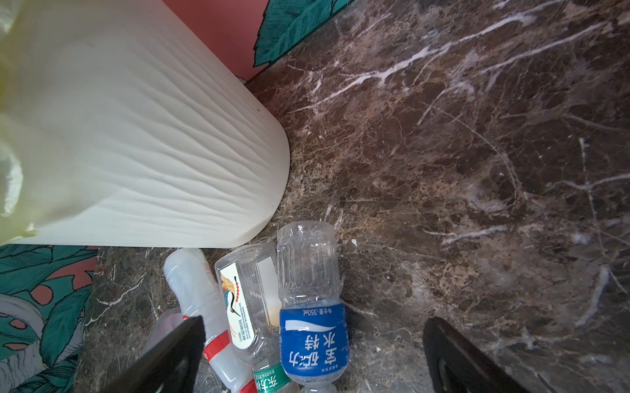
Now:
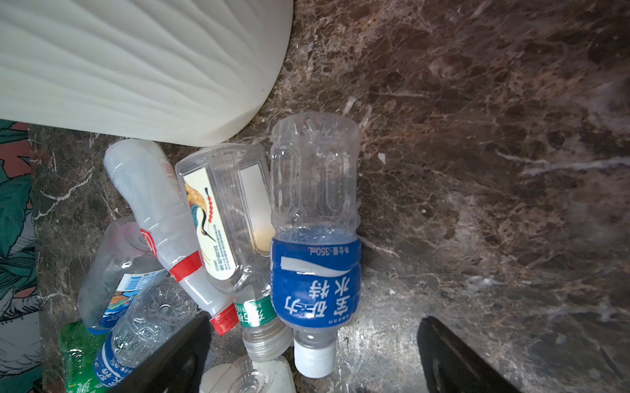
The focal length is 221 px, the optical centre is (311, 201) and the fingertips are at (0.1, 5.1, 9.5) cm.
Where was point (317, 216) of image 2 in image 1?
[307, 287]
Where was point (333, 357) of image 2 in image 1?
out of view
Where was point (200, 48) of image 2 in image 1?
[235, 193]
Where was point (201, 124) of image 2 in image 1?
[232, 233]
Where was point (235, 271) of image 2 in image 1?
[254, 339]
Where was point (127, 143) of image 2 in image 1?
[181, 251]
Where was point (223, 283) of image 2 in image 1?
[244, 352]
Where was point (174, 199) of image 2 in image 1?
[210, 289]
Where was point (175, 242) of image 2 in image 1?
[209, 324]
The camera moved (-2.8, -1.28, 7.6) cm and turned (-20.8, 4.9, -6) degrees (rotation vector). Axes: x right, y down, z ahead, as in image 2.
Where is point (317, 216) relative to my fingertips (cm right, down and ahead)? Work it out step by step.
Match in image 1: (307, 287)
Lens distortion: small
Without the rotation = (307, 287) rotated by (20.8, -4.9, 6) degrees = (284, 201)
Disparity in x = 284 - 317 = -33 px
Pixels from centre = 284 - 311 = -27 px
Depth = (focal length × move right - pixels from centre × move ahead) / disparity = (221 × (-2.8) - (-27) × 7.6) / (-33) = (-618.8 - (-205.2)) / (-33) = -413.6 / (-33) = 12.5 cm
Right of the camera = (x - centre x) × depth / focal length = (317 - 311) × 12.5 / 221 = 0.3 cm
Down from the camera = (y - centre y) × depth / focal length = (216 - 201) × 12.5 / 221 = 0.8 cm
From the fingertips = (right, down, depth) - fingertips = (0.3, 0.8, 12.5) - (0.1, 5.1, 9.5) = (0.2, -4.3, 3.0) cm
Is that point where the fingertips would close? no
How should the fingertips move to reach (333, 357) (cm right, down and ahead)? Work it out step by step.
Match in image 1: out of view, so can't triangulate
Estimated depth ≈ 15.5 cm
Right of the camera ≈ 1.5 cm
Down from the camera ≈ 10.2 cm
From the fingertips = (right, down, depth) - fingertips = (1.5, 10.2, 15.5) - (0.1, 5.1, 9.5) = (1.4, 5.1, 6.0) cm
Is that point where the fingertips would close? no
